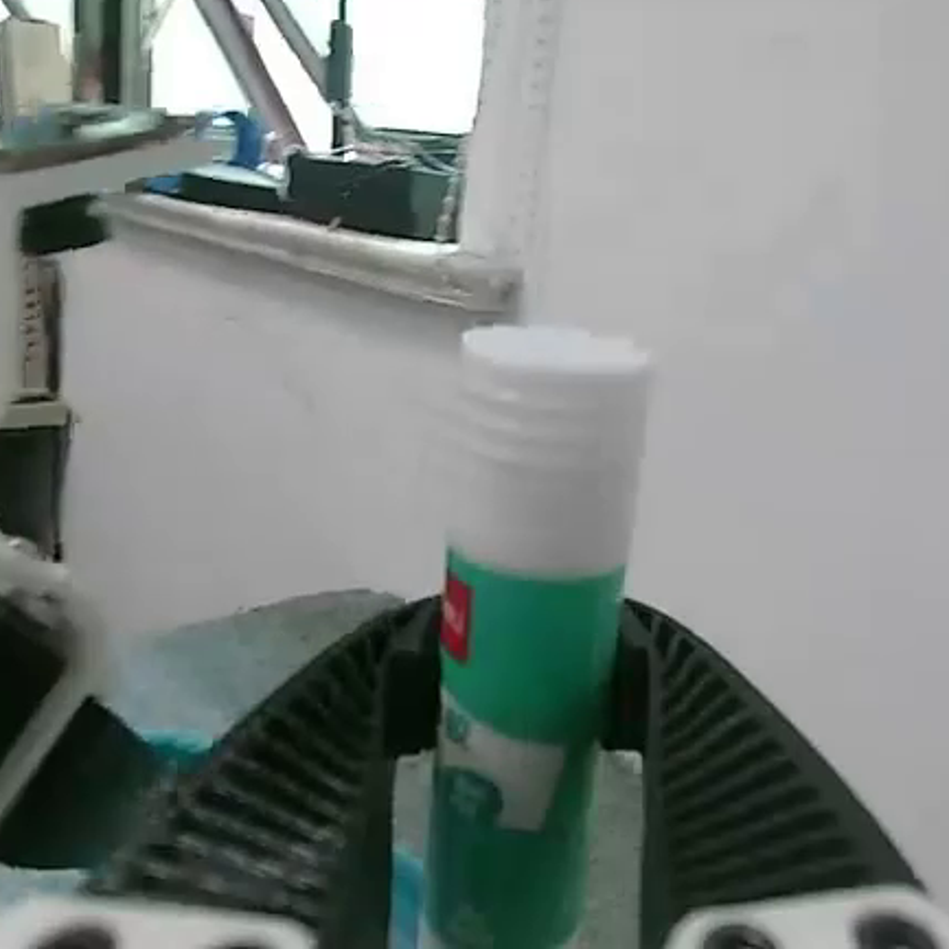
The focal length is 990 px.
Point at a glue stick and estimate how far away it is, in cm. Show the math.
Location: (542, 461)
Edge pixels: (441, 633), (613, 649)
Span in the image = √((613 − 441)² + (649 − 633)²) = 173 px
Real span ≈ 2.0 cm
Depth = focal length × real span / span in the image = 990 × 2.0 / 173 = 11.4 cm
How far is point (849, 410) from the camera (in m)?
0.479
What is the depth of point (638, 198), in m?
0.556
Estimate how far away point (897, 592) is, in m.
0.471
